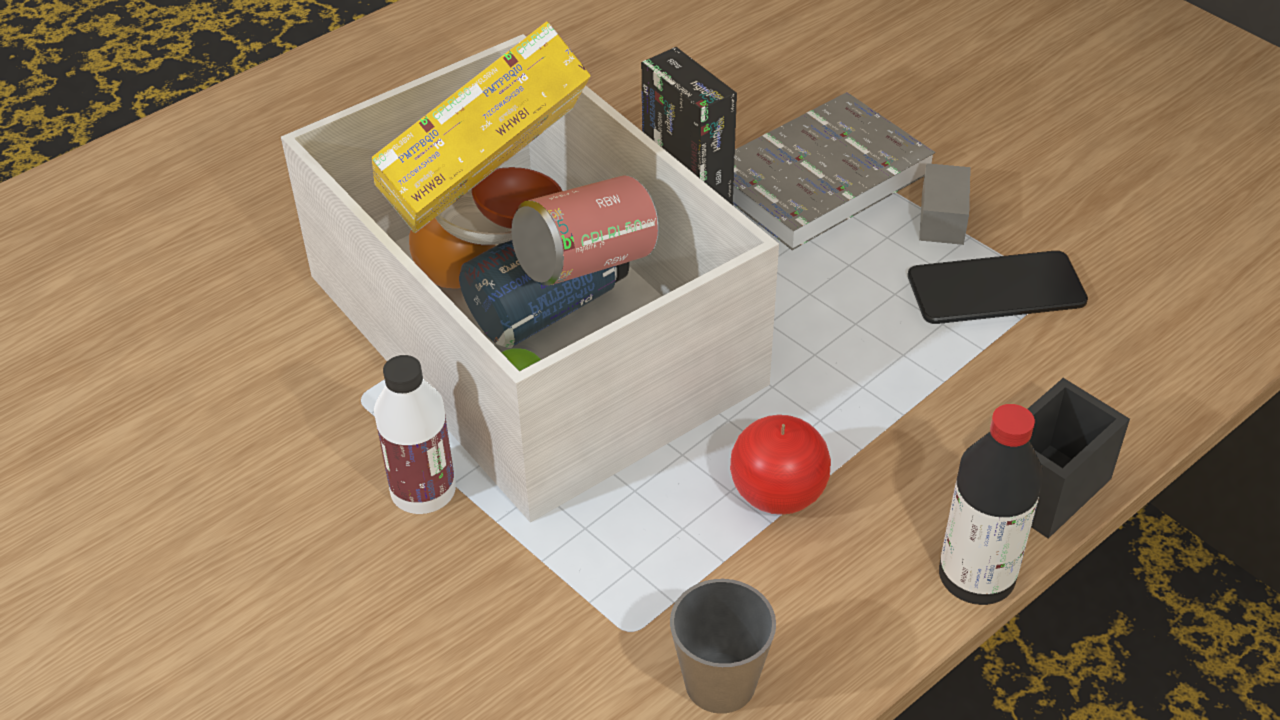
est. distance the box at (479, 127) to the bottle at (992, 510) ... 0.5 m
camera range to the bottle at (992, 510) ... 1.2 m
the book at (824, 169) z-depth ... 1.6 m
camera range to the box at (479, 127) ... 1.3 m
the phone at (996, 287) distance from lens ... 1.5 m
